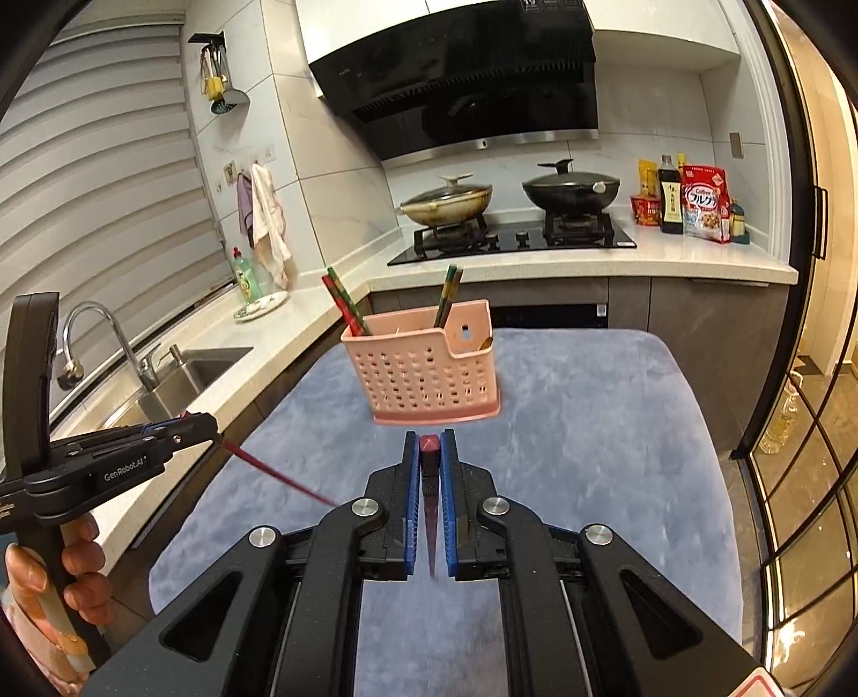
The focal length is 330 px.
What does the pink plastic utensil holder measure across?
18.1 cm.
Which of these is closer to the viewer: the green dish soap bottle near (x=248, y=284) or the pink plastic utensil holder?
The pink plastic utensil holder.
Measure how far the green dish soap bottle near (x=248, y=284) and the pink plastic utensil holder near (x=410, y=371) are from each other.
96.7 cm.
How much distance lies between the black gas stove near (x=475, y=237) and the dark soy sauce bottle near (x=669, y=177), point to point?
71.5 cm.
